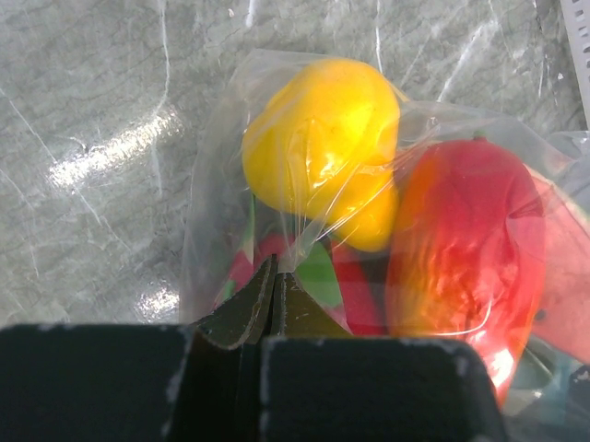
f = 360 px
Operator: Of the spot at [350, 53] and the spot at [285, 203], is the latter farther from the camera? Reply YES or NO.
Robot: NO
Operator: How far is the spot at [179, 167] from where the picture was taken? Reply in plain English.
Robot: About 19.7 cm.
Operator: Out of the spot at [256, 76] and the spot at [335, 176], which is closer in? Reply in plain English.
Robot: Going with the spot at [335, 176].
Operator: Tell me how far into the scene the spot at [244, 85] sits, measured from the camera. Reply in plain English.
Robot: Around 19.9 cm.
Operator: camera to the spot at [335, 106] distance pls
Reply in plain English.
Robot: Somewhere near 13.9 cm.
